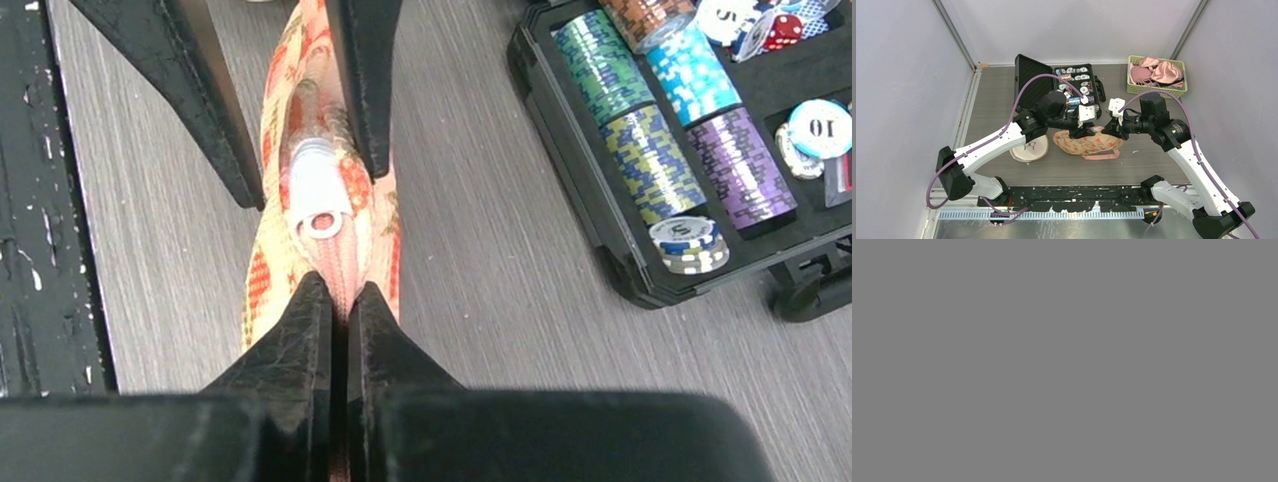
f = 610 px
Q1. How much distance separates the camera from the pale chip at pixel (x=822, y=129)? Round it. Say it as you would aloud.
A1. Forty-one centimetres

Q2. Give the depth of point (x=63, y=49) relative to the camera. Round it. Say it as you would aloud.
A2. Thirty-nine centimetres

Q3. Quick one: depth of point (x=104, y=466)? Round it. Say it as you would aloud.
A3. Three centimetres

Q4. Point (x=257, y=74) vs point (x=159, y=8): is the first one farther from the camera?
A4. Yes

Q5. What is the depth value of point (x=585, y=143)? Round it. Say it as you would aloud.
A5. Thirty-eight centimetres

Q6. Can you tell how far point (x=137, y=82) is from the camera? Round it. Say it as you would aloud.
A6. Forty centimetres

Q7. Please estimate how far point (x=104, y=466) lies from the pale chip at pixel (x=822, y=129). Round it. Say it as you would aloud.
A7. Forty-seven centimetres

